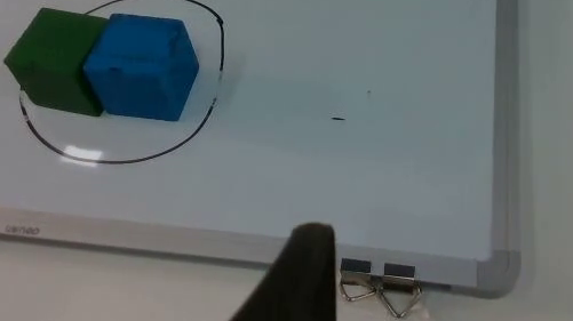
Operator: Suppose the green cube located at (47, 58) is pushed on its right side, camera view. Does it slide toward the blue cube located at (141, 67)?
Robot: No.
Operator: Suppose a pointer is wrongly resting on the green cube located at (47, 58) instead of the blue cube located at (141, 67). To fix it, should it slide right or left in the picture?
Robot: Right.
